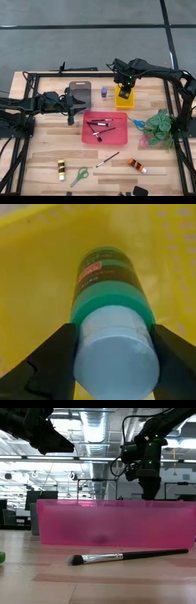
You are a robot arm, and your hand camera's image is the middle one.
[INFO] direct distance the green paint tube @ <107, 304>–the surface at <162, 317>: 10.6 cm
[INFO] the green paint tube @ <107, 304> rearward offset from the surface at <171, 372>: 3.0 cm
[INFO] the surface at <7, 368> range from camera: 20.7 cm
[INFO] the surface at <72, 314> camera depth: 11.6 cm
